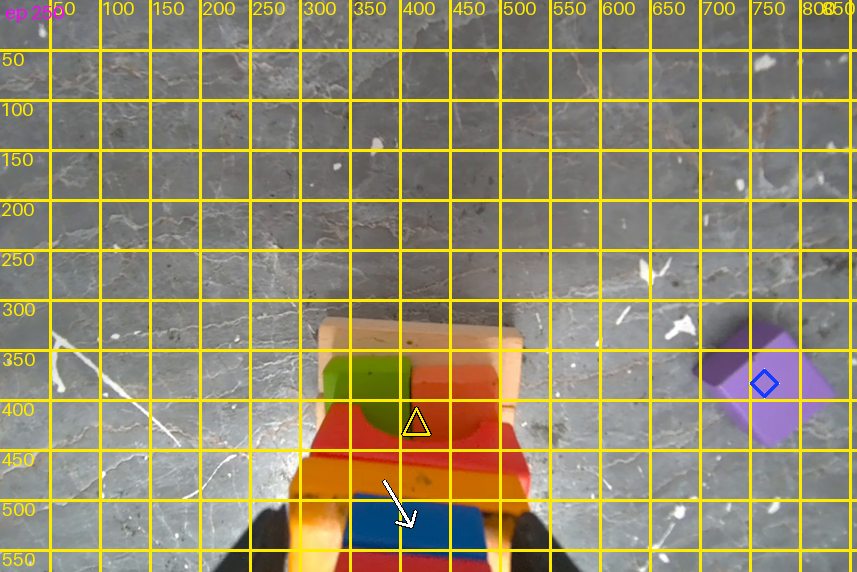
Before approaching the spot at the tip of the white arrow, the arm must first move 0.003 m to the right and 0.006 m up.
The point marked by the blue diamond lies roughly 0.141 m from the fingertips.
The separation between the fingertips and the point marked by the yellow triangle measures 0.050 m.
